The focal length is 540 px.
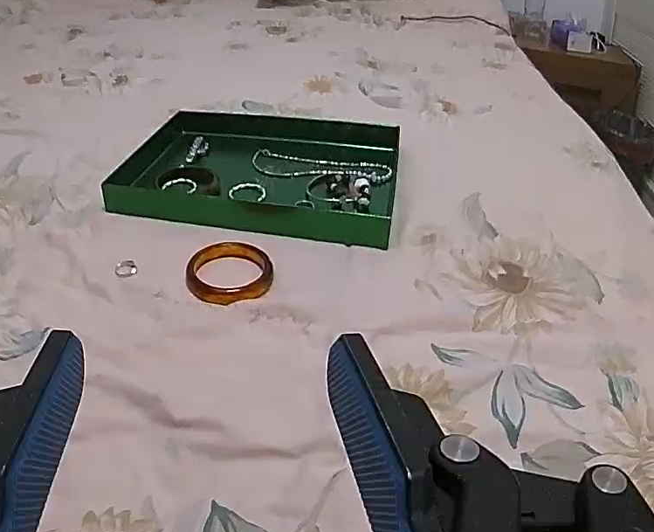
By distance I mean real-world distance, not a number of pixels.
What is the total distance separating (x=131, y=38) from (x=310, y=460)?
1167 mm

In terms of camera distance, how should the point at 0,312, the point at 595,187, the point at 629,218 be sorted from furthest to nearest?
the point at 595,187
the point at 629,218
the point at 0,312

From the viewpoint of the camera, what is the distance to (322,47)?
3.542 ft

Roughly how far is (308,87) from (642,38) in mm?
1416

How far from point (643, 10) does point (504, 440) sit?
1807 millimetres

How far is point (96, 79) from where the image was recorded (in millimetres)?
895

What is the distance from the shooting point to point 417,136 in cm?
72.4

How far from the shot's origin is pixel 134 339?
0.40m

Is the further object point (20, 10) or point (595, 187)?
point (20, 10)

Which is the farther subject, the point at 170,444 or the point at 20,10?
the point at 20,10

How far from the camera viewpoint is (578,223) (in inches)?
21.66

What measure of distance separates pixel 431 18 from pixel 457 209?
96.8cm

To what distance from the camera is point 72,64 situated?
0.98m

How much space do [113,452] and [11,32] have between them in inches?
57.66

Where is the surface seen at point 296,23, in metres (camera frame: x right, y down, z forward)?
(-0.059, -0.601, 1.251)

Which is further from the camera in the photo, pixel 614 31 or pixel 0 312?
pixel 614 31

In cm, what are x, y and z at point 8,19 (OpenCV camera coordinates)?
(-100.4, -79.1, 138.0)

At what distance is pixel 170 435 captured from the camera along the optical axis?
0.34 meters

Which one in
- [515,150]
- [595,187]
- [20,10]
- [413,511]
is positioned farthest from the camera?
[20,10]

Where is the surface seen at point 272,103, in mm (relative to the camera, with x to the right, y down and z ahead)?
(-79, -248, 798)

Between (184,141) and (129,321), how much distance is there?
34.8cm

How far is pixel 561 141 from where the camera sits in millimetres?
728

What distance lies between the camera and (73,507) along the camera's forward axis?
0.28 m
